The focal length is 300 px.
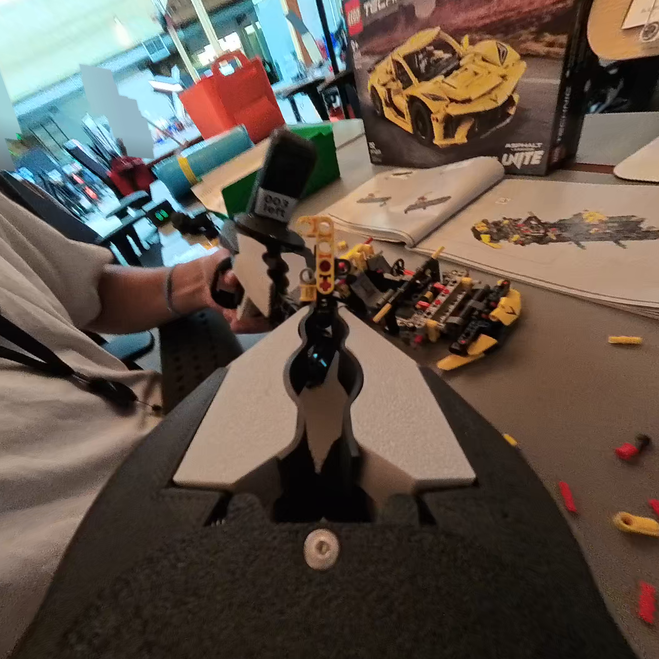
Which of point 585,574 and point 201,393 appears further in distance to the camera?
point 201,393

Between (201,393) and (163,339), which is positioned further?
(163,339)

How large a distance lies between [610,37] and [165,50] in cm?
670.8

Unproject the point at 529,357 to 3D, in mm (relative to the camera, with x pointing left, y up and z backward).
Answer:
(-162, -24, -246)

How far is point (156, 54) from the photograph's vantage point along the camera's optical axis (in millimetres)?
4849

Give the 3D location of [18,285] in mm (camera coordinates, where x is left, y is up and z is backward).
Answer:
(289, 40, -282)

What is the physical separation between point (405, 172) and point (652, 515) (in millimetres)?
603

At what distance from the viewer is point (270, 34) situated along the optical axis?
4858mm

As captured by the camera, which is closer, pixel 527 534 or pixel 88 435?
pixel 527 534

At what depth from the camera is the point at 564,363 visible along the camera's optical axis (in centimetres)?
23.2

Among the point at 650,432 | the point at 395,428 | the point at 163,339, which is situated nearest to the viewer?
the point at 395,428

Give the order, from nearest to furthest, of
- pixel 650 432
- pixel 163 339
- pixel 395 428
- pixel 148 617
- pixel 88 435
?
pixel 148 617
pixel 395 428
pixel 650 432
pixel 88 435
pixel 163 339

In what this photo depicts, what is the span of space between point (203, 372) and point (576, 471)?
1.099 ft

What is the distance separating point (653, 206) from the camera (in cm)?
31.4

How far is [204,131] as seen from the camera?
1528mm

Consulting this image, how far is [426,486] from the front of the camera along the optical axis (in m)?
0.062

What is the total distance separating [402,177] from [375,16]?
235 millimetres

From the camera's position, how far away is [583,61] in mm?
362

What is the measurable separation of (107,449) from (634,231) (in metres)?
0.507

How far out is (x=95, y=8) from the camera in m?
4.329

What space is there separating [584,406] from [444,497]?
0.211 m

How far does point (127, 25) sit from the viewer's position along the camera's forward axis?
4.567m

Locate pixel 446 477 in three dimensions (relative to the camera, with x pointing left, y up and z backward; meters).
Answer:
(-0.025, -0.032, -0.063)
